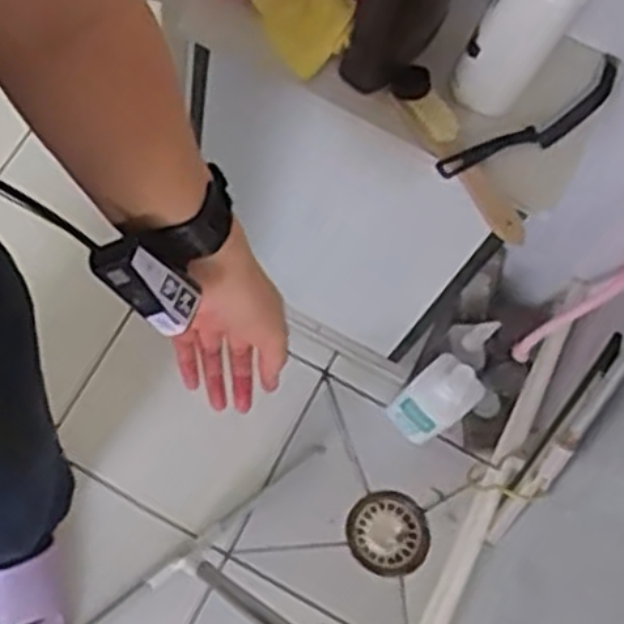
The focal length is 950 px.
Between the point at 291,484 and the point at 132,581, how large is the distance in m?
0.27

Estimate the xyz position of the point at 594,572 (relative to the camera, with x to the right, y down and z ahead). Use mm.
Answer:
(369, 343, 1334)

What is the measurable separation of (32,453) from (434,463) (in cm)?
78.7

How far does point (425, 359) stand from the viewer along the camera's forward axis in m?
1.40

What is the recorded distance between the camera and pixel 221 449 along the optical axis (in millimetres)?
1449

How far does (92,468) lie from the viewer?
1.39 meters

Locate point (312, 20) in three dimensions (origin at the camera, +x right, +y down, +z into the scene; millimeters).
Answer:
(-1, -275, 887)

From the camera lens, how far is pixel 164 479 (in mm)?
1411

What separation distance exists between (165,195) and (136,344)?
3.173 feet

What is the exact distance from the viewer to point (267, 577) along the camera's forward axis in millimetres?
1377

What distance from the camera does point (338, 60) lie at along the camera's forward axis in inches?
35.73

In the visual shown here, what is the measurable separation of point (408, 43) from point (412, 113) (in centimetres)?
6.7

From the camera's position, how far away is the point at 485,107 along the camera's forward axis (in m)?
0.89

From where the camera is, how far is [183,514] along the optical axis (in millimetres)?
1392

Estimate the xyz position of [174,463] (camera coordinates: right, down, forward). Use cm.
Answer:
(-20.8, 22.5, 142.2)

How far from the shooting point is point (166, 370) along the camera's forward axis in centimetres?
145.3
